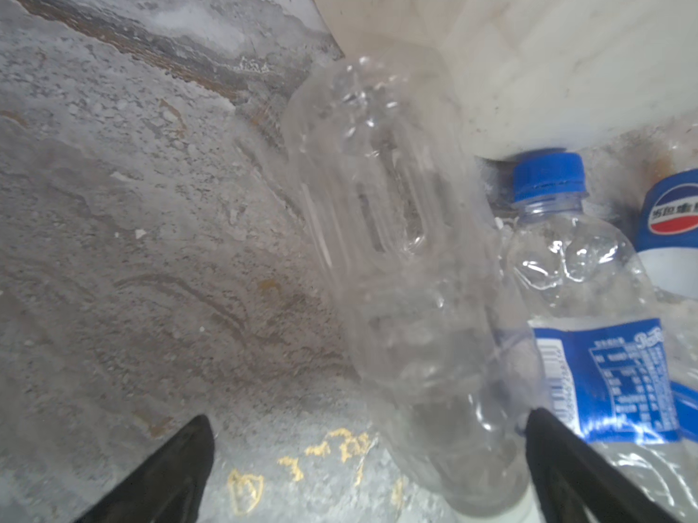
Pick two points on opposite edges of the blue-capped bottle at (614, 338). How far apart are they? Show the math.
Physical size ≈ 5.1 cm
Edges: (543, 363), (661, 323)
Apparent size = √((661 - 543)² + (363 - 323)²) = 125 px
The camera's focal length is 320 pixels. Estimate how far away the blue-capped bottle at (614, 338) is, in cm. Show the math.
Depth = focal length · physical size / apparent size = 320 · 5.1 / 125 = 13.1 cm
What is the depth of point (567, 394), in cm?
12.2
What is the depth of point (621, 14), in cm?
7.5
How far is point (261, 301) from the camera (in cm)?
13.2
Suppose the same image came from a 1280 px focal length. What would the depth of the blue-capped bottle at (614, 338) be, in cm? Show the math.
Depth = focal length · physical size / apparent size = 1280 · 5.1 / 125 = 52.2 cm
